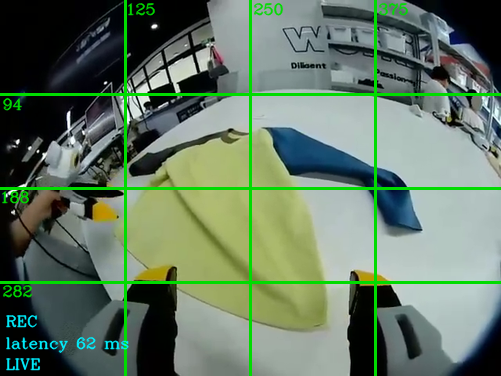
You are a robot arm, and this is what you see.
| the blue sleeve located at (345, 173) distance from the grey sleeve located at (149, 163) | 469 mm |
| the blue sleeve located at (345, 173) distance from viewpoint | 210 mm |
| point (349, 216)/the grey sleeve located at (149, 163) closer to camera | Point (349, 216) |
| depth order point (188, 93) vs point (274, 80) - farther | Point (188, 93) |
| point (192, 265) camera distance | 161 mm |
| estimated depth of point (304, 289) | 126 mm |
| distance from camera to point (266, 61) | 1909 mm |
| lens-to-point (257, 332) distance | 105 mm |
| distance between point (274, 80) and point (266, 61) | 1533 mm |
